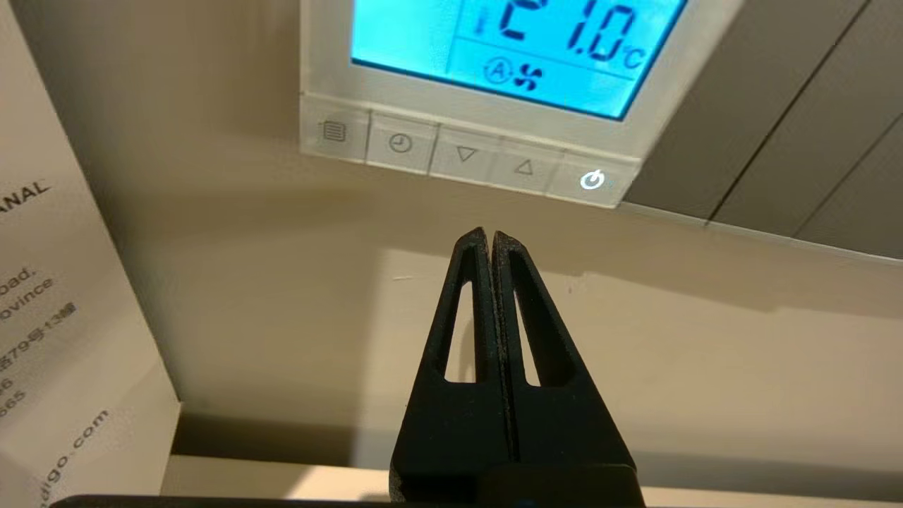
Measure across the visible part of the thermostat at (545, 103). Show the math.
Physical size: about 8.7 cm
Opposite edges: (300, 103), (679, 103)
Size in the image = 679 - 300 = 379 px
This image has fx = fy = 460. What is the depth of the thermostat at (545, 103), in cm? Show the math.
Distance = focal length * physical size / size in the image = 460 * 8.7 / 379 = 10.6 cm
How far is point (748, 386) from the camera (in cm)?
23.3
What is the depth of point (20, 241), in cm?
11.2
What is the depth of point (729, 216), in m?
0.131
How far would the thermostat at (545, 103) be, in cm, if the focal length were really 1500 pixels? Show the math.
Distance = focal length * physical size / size in the image = 1500 * 8.7 / 379 = 34.4 cm
